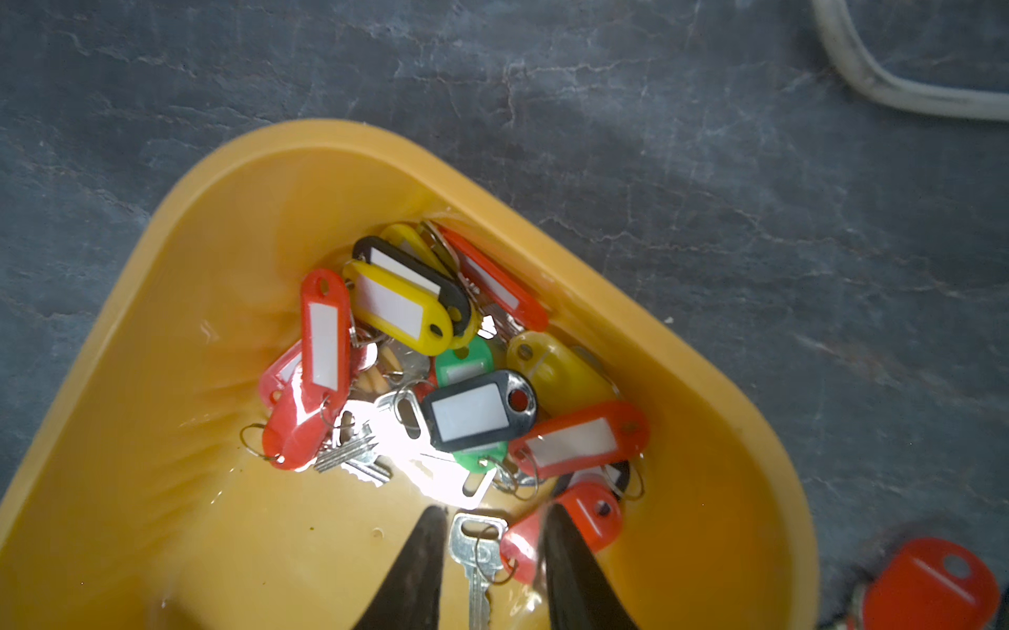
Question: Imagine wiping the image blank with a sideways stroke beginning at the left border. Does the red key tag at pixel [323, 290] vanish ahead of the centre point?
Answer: Yes

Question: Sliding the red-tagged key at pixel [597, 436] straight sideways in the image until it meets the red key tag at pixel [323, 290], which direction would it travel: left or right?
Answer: Left

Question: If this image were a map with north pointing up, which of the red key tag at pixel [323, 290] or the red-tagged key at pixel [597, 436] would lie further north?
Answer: The red key tag

